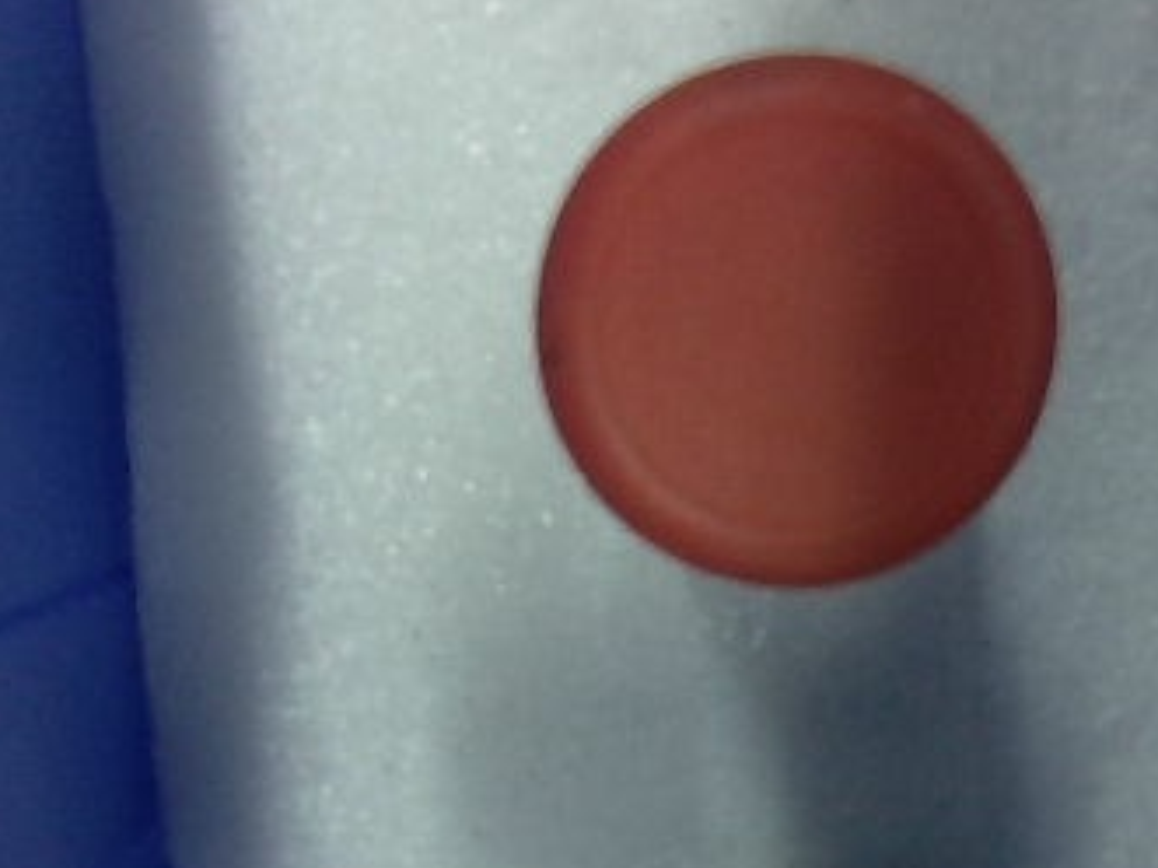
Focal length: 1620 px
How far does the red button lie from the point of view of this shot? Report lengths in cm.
11.6

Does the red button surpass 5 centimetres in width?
No.

